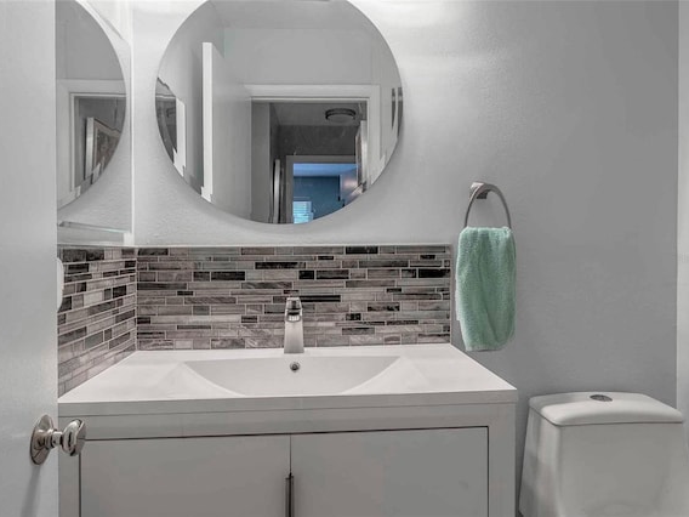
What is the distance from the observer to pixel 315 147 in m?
1.65

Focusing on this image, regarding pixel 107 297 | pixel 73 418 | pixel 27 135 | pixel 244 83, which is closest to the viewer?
pixel 27 135

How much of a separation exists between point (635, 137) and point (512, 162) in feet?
1.27

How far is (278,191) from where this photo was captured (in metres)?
1.64

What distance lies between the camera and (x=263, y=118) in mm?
1649

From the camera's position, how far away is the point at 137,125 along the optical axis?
1.60m

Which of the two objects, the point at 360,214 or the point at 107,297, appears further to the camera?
the point at 360,214

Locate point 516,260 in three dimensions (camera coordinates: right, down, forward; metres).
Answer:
(0.50, 0.01, 1.62)

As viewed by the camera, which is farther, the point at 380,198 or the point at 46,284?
the point at 380,198

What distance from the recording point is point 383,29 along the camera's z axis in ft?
5.44

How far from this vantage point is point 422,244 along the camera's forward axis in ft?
5.41

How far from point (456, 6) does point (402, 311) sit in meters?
0.93

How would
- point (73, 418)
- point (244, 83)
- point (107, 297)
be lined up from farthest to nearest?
1. point (244, 83)
2. point (107, 297)
3. point (73, 418)

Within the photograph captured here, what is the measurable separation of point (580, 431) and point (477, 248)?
548 mm

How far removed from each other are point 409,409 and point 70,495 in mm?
691

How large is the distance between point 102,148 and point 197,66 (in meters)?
0.43

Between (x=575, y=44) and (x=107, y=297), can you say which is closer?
(x=107, y=297)

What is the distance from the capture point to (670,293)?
5.68 ft

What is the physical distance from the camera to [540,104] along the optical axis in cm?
169

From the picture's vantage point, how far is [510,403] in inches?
46.0

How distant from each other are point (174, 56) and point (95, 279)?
71 cm

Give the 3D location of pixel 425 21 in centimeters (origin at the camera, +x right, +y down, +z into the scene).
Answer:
(24, -71, 167)

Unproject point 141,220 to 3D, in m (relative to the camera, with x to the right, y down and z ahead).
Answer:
(-0.60, -0.11, 1.61)
